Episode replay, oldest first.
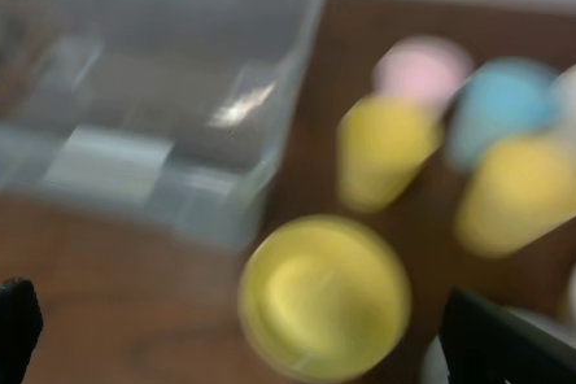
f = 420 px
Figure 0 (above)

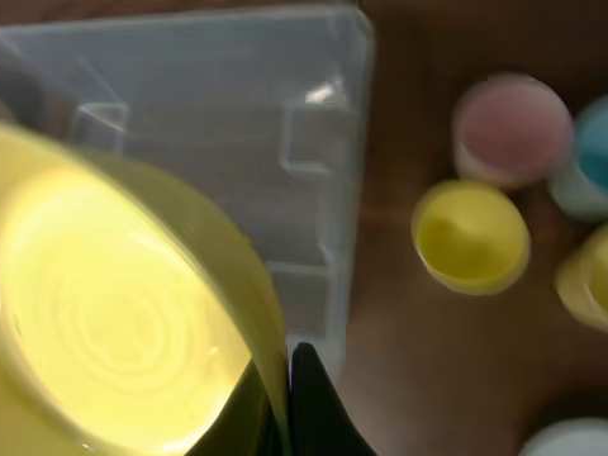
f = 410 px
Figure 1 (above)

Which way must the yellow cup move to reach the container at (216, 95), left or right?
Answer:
left
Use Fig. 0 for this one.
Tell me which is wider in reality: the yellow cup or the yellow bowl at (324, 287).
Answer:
yellow bowl
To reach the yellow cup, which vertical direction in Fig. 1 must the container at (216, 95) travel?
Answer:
down
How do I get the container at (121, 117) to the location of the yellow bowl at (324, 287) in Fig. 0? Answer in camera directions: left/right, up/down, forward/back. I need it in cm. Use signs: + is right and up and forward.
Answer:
20.8, -15.9, -13.0
